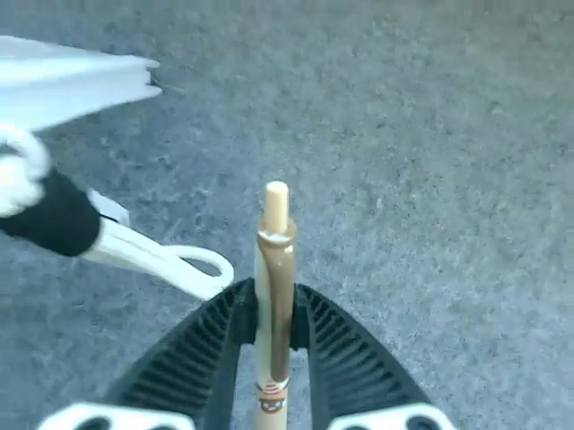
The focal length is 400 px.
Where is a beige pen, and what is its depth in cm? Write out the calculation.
Position in the image: (275, 227)
Opposite edges: (258, 305), (293, 306)
Apparent size = sqrt((293 - 258)^2 + (306 - 305)^2) = 35 px
Actual size: about 1.0 cm
Distance from the camera = focal length * actual size / apparent size = 400 * 1.0 / 35 = 11.4 cm
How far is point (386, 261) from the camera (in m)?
0.244
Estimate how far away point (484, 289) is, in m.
0.243
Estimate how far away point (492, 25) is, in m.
0.286
